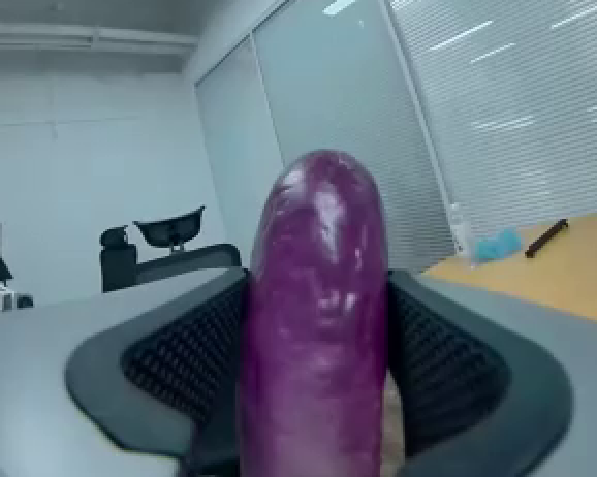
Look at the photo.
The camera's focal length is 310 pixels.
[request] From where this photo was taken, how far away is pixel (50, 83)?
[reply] 218.6 centimetres
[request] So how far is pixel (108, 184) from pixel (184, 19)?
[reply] 183.5 centimetres
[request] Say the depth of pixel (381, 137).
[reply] 154.7 centimetres
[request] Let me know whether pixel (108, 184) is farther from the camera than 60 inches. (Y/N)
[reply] Y
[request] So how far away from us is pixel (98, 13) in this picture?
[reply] 209.5 centimetres
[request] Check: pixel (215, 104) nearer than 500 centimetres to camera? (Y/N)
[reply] Y
